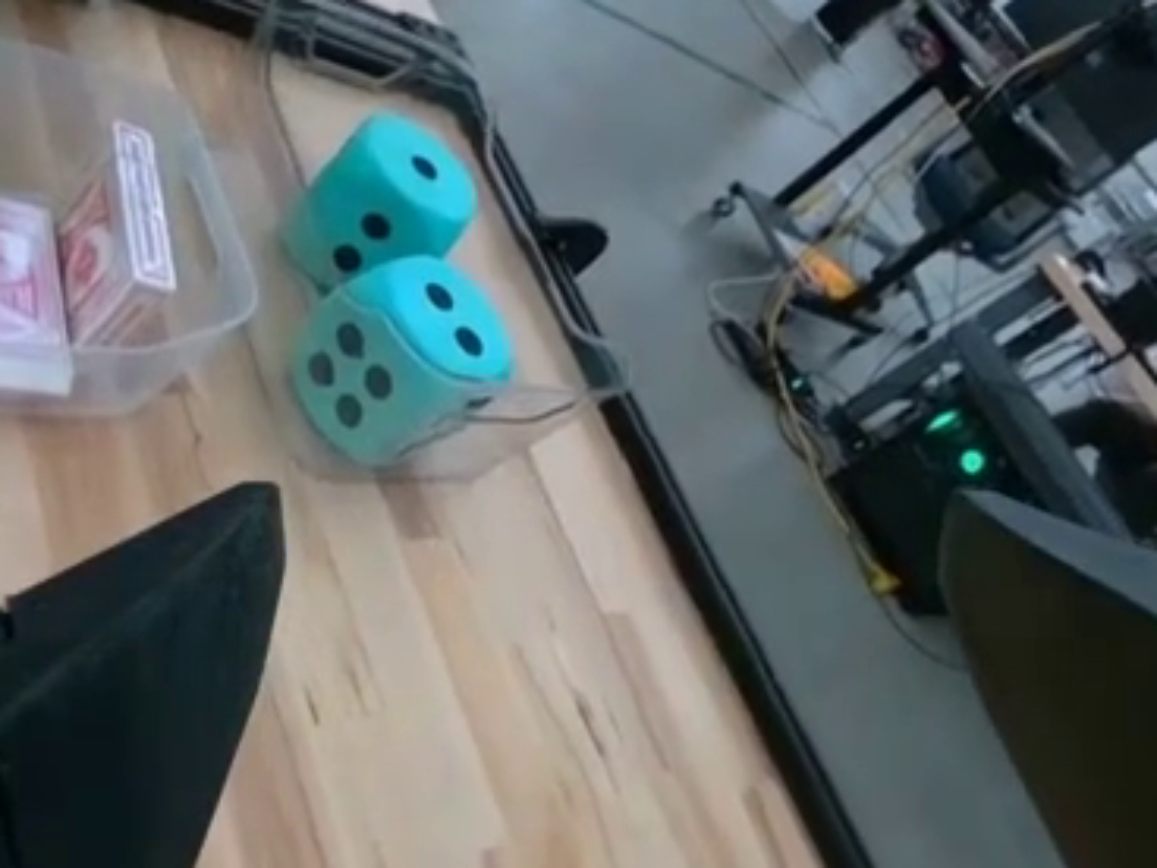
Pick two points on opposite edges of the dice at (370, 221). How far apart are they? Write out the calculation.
True size ≈ 11.2 cm
Opposite edges: (312, 280), (445, 147)
Size in the image = √((445 − 312)² + (280 − 147)²) = 188 px
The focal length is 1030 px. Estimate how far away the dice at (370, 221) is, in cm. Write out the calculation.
Distance from the camera = focal length × true size / size in the image = 1030 × 11.2 / 188 = 61.4 cm
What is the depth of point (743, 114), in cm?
470.3
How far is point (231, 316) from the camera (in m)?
0.43
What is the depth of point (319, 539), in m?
0.49
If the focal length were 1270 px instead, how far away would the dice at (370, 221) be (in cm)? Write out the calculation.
Distance from the camera = focal length × true size / size in the image = 1270 × 11.2 / 188 = 75.7 cm
